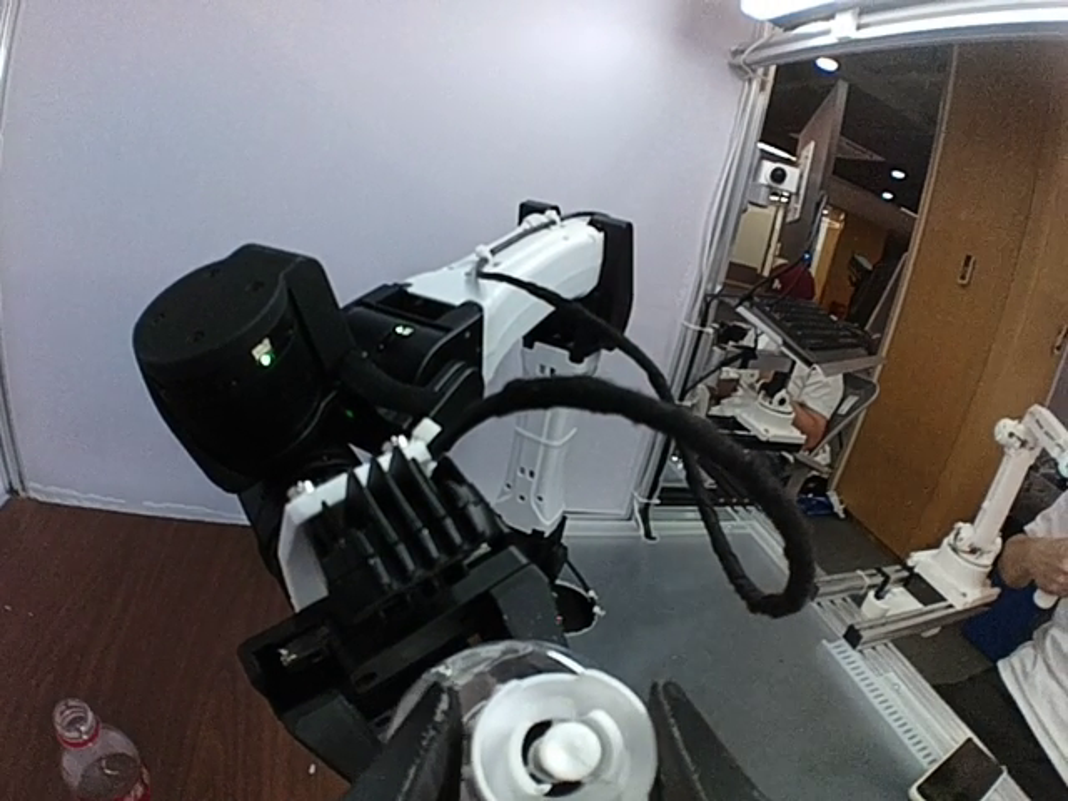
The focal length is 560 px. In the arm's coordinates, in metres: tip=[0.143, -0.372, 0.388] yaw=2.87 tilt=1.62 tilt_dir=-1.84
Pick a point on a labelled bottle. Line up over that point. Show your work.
Labelled bottle: pixel (120, 775)
Going straight down, the gripper lands at: (554, 708)
Error right in the image ~ -0.241 m
Error up in the image ~ 0.070 m, after correcting for the viewing angle (in raw pixels, the point is below the landing spot)
Image right, in the arm's axes = (cos(yaw), sin(yaw)) = (cos(2.87), sin(2.87)) = (-0.963, 0.268)
Image up, in the arm's axes = (-sin(yaw), cos(yaw)) = (-0.268, -0.963)
Move = error right * image right + error up * image up = -0.241 * (-0.963, 0.268) + 0.070 * (-0.268, -0.963) = (0.213, -0.132) m
Goal = tip + move = (0.143, -0.372) + (0.213, -0.132) = (0.356, -0.504) m
Length of the move = sqrt(0.213**2 + (-0.132)**2) = 0.251 m
Lined up before the move (within 0.02 m)? 0.251 >= 0.02, so no
